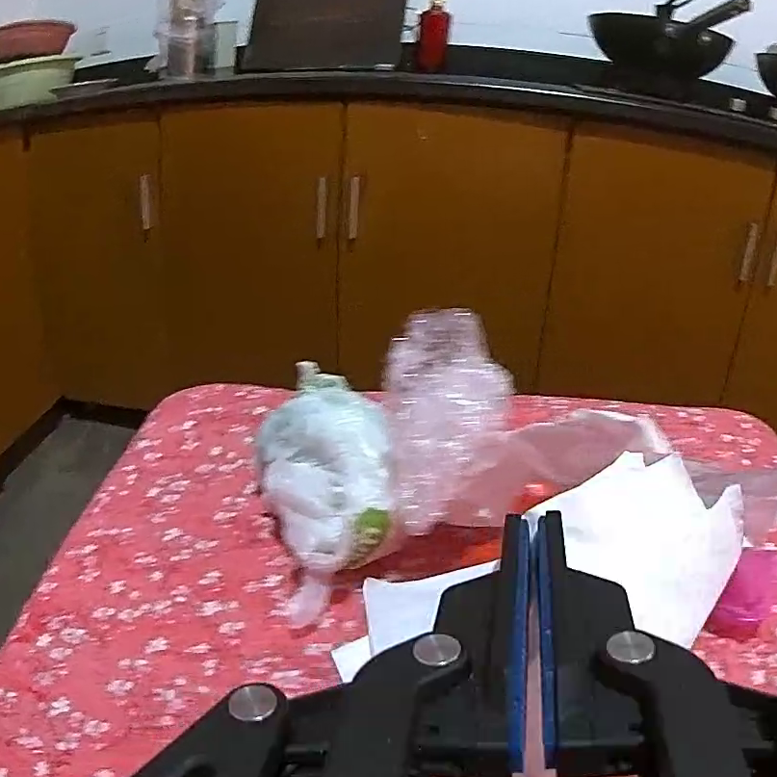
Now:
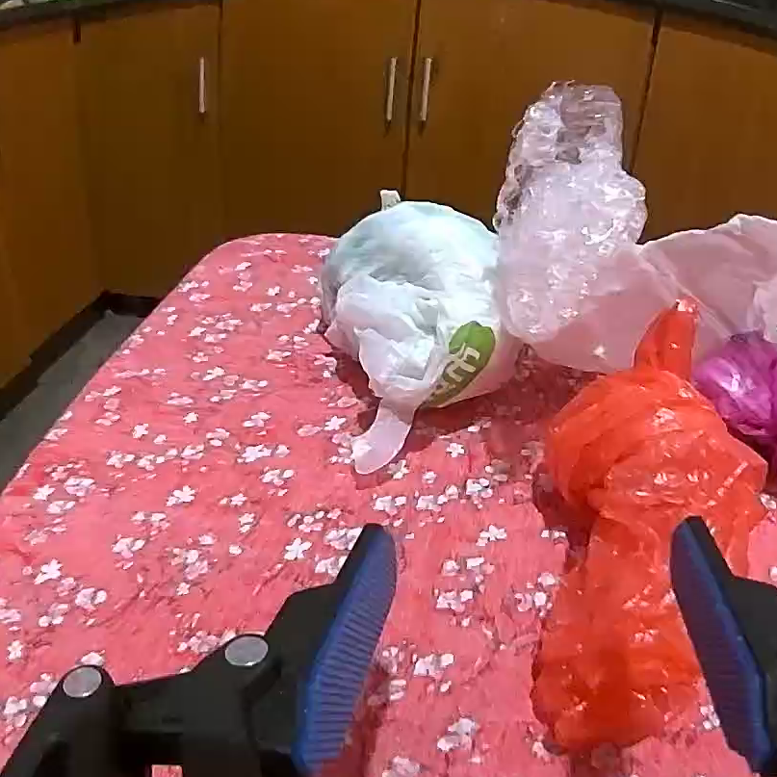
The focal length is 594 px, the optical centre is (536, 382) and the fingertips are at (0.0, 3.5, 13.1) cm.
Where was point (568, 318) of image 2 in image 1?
[449, 496]
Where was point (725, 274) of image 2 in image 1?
[580, 452]
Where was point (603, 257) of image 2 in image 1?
[473, 446]
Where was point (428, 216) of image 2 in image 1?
[336, 406]
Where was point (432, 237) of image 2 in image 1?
[339, 429]
